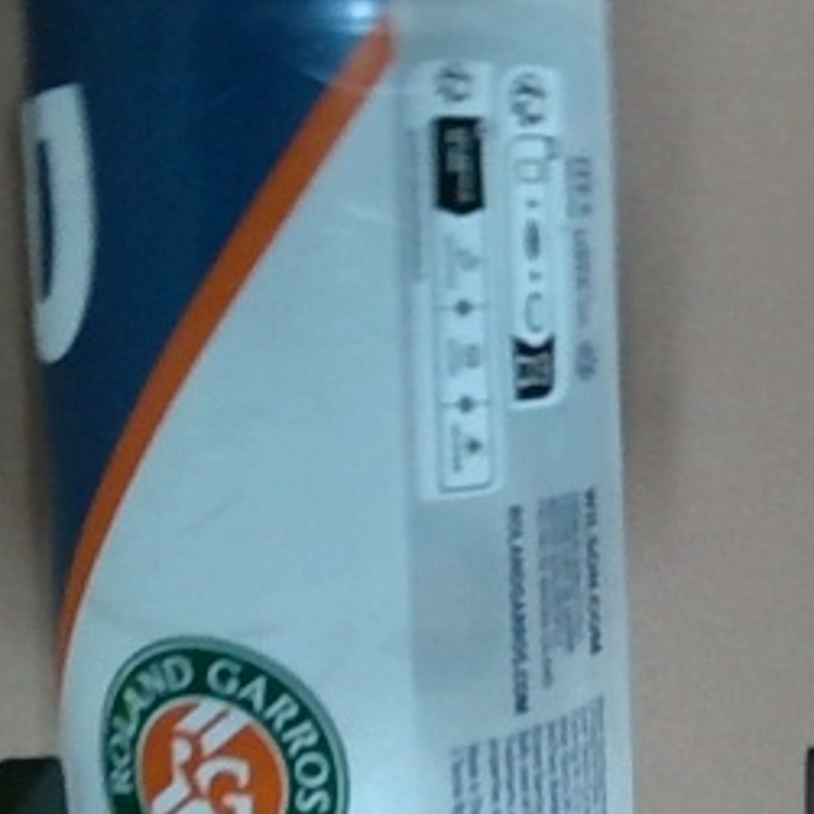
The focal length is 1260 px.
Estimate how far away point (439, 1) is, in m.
0.136
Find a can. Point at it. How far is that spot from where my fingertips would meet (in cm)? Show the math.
Where the fingertips would meet: at (440, 783), depth: about 16.4 cm
Can: at (325, 176), depth: about 13.2 cm
Forward = object depth - fingertip depth = 13.2 - 16.4 = -3.2 cm
Right of the fingertips: about -1.0 cm
Down from the fingertips: about -7.5 cm
Distance = sqrt(forward^2 + right^2 + down^2) = sqrt((-3.2)^2 + (-1.0)^2 + (-7.5)^2) = 8.2 cm
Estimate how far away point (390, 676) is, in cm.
13.4
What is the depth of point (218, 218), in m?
0.132
